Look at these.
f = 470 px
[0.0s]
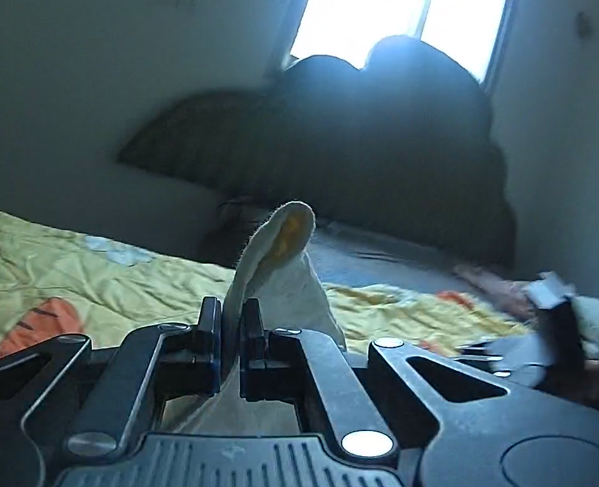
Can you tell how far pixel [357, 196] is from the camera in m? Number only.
1.68
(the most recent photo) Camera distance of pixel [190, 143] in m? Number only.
1.31
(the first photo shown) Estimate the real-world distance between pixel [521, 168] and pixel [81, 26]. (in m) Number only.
2.12
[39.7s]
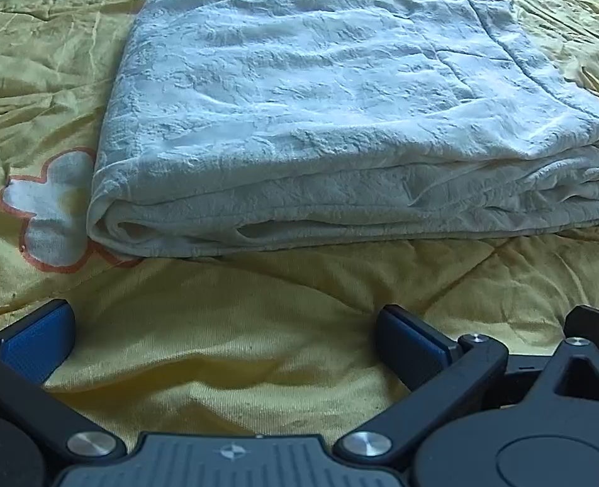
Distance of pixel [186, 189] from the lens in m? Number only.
0.14
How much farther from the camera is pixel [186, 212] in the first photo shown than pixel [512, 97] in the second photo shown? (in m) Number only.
1.17
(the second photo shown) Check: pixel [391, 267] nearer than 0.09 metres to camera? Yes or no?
No.
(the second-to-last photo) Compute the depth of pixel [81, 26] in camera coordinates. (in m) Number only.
1.07
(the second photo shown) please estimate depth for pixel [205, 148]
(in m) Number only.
0.15
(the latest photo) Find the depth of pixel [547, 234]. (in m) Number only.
0.20
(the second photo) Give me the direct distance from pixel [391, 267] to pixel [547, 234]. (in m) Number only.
0.09
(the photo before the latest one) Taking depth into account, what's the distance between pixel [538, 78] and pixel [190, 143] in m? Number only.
1.85
